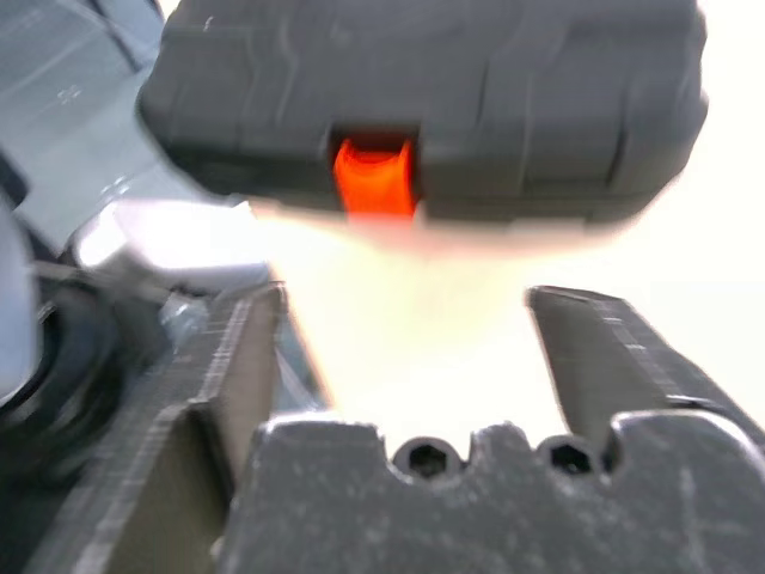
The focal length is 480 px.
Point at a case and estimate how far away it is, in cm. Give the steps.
Location: (420, 71)
Endpoints: (141, 112), (705, 112)
Apparent size = 705 - 141 = 564 px
Physical size ≈ 21.9 cm
Depth = focal length * physical size / apparent size = 480 * 21.9 / 564 = 18.6 cm
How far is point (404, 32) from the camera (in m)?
0.19
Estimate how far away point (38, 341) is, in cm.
30.8
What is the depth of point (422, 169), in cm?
18.0
